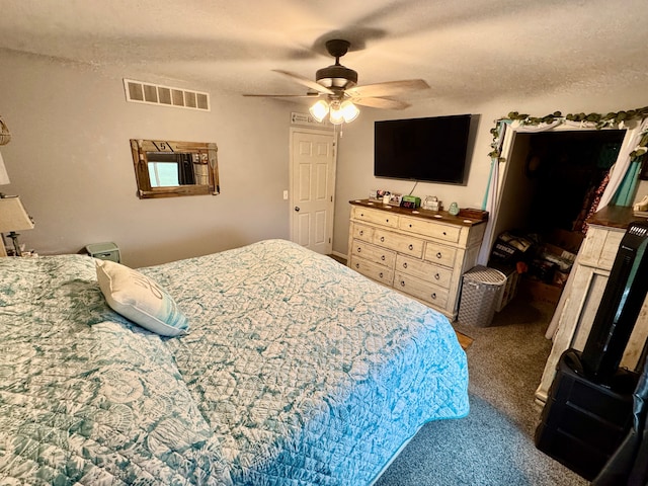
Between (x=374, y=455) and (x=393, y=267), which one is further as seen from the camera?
(x=393, y=267)

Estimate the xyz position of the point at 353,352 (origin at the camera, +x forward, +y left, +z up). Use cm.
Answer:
(132, -14, -52)

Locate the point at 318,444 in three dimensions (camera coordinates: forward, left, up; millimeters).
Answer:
(1030, 21, -745)

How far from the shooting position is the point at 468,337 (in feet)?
8.96

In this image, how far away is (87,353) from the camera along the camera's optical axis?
100cm

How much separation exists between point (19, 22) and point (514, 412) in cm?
393

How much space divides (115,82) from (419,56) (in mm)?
2604

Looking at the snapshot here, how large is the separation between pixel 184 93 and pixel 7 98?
4.30ft

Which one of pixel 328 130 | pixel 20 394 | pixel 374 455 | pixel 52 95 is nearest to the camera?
pixel 20 394

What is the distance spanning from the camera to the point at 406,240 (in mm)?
3242

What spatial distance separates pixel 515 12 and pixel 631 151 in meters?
1.82

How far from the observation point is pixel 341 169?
14.5 feet

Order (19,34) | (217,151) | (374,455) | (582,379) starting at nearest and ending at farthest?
(374,455) → (582,379) → (19,34) → (217,151)

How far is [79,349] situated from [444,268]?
2942 millimetres

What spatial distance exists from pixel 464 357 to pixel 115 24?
2.81m

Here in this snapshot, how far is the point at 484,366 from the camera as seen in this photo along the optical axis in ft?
7.81

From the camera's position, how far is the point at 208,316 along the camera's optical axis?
5.19 feet

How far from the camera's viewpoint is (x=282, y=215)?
408cm

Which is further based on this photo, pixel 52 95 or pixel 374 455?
pixel 52 95

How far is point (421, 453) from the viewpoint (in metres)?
1.68

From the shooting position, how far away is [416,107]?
3.29 meters

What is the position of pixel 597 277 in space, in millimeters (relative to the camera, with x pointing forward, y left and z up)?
(1677, -1645, -210)

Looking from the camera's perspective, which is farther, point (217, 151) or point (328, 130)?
point (328, 130)
